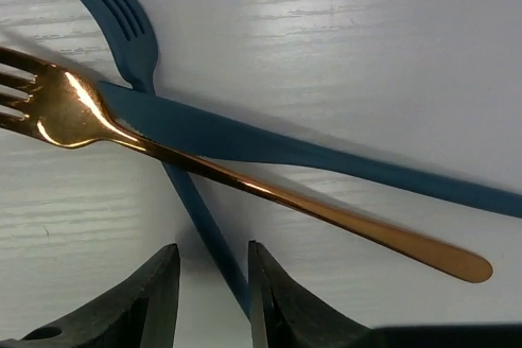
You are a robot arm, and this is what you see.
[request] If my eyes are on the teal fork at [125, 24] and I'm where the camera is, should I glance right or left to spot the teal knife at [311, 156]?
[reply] right
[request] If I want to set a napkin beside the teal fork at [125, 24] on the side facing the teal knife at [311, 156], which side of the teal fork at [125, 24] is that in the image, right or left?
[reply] right
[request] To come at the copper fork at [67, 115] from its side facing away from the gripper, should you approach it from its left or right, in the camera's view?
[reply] left
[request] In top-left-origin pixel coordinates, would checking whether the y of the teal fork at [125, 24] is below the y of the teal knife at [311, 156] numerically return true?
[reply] yes
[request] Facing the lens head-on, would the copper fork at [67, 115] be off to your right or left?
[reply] right
